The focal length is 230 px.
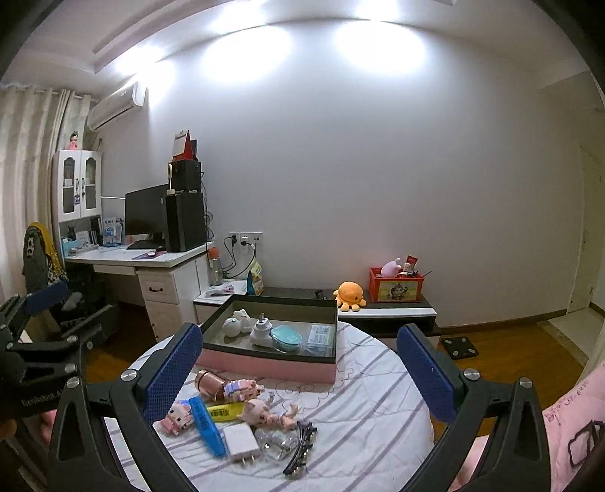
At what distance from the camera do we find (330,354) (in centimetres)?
41.7

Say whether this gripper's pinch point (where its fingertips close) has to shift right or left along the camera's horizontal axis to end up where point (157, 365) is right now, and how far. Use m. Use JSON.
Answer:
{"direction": "left", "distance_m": 0.054}

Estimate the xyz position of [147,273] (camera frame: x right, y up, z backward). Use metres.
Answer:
(-0.859, -0.078, -1.143)

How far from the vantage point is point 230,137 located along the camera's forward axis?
55.78 inches

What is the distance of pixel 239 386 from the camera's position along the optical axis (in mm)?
298

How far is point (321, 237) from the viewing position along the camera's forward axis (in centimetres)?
150.1

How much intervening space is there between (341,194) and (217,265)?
94.3 centimetres

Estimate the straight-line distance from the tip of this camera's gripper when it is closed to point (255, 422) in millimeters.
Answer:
233

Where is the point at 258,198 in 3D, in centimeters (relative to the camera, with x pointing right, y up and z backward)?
(-25.7, 40.1, -149.7)

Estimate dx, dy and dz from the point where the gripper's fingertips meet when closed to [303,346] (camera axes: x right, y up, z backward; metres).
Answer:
(0.011, -0.132, -0.303)

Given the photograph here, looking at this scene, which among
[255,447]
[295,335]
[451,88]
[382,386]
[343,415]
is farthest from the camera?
[451,88]

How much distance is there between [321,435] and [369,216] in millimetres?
1350

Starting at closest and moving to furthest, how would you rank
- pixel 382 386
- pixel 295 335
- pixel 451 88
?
pixel 382 386 → pixel 295 335 → pixel 451 88

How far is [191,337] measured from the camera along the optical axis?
0.096 metres

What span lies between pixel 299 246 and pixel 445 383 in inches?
58.34

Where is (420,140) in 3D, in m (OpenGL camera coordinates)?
(0.819, 0.792, -1.246)

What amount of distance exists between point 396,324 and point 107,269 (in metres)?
1.879

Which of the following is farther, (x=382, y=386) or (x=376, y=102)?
(x=376, y=102)

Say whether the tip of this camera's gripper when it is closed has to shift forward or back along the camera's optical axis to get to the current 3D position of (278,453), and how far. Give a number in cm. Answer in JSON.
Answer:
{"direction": "forward", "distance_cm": 9.1}

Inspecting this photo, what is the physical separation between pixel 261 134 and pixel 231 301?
4.056 ft

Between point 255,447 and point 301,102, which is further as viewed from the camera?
point 301,102

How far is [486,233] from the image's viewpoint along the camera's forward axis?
1.312 meters

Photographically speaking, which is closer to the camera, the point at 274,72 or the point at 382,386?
the point at 382,386

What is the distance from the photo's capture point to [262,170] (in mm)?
1447

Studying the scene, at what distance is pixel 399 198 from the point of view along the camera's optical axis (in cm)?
136.8

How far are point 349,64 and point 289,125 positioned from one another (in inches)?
25.77

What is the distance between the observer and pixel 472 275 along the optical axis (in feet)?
4.602
